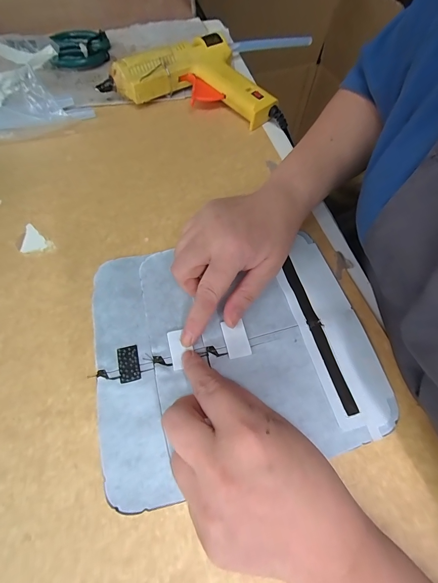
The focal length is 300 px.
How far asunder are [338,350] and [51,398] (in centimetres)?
22.8

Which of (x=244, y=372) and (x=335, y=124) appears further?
(x=335, y=124)

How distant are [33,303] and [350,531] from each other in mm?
279

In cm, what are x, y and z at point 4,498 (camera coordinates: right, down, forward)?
(-14.2, 13.7, 19.5)

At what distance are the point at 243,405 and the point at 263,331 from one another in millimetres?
82

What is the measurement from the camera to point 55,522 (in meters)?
0.189

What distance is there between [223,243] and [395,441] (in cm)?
19.2

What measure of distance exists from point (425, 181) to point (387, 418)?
0.166 m

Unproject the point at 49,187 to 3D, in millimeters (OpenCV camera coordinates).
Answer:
(-188, -115, 326)

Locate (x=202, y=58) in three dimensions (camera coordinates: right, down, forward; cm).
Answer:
(-2.2, -30.5, 38.7)

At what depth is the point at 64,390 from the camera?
0.745 ft

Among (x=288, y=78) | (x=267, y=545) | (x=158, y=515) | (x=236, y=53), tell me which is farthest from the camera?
(x=288, y=78)

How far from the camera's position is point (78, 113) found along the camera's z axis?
0.369 m

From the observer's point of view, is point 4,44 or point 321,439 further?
point 4,44

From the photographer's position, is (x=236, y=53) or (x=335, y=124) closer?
(x=335, y=124)

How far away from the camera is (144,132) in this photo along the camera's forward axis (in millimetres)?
369

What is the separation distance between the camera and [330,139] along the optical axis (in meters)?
0.282

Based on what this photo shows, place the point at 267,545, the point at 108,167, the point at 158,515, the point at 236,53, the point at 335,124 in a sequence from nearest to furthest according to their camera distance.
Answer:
the point at 267,545 < the point at 158,515 < the point at 335,124 < the point at 108,167 < the point at 236,53

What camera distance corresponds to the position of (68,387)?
22.9cm

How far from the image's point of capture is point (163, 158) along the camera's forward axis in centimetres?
35.2

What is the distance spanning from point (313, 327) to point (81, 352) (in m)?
0.194

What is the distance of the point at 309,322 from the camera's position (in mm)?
251

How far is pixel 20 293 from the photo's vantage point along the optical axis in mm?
264
